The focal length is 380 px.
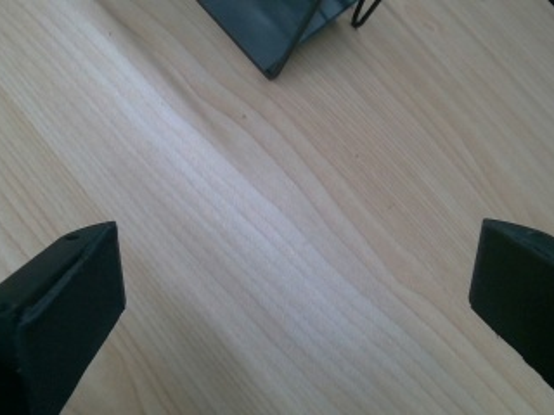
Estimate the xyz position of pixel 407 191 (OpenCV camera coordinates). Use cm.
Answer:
(7.1, -0.9, 20.9)

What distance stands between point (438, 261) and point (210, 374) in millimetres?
130

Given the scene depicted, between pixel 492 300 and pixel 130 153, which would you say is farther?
pixel 130 153

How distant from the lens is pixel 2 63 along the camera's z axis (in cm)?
14.9

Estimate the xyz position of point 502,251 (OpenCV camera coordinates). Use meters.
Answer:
(0.047, 0.009, 0.080)

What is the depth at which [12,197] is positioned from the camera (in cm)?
13.3

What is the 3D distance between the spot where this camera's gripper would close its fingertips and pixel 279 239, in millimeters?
56

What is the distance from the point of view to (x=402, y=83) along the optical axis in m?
0.24

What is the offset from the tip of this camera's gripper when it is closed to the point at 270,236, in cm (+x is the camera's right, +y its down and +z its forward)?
(-0.7, 0.6, 5.5)

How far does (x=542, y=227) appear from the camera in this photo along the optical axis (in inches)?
9.59

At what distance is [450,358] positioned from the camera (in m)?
0.18

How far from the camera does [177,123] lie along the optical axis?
17.0 centimetres

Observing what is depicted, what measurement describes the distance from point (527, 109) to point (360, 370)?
0.24m

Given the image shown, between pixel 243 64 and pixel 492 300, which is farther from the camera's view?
pixel 243 64

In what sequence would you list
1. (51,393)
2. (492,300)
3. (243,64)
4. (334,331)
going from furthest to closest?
(243,64), (334,331), (492,300), (51,393)

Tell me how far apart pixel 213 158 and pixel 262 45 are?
73 mm

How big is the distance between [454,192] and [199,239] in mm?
153

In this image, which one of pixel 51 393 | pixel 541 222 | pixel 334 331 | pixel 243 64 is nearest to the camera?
pixel 51 393

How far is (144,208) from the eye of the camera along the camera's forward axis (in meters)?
0.15

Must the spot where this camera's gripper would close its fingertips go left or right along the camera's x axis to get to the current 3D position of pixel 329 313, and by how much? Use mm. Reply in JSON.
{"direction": "right", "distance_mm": 19}

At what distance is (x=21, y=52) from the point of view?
0.15 m

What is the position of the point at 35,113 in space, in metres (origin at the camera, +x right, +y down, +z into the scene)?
(-0.097, -0.038, 0.147)

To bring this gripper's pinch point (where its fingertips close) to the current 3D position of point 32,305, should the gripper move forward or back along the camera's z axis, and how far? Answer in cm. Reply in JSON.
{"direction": "back", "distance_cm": 5.7}

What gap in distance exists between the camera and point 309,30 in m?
0.20

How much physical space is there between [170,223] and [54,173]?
0.158ft
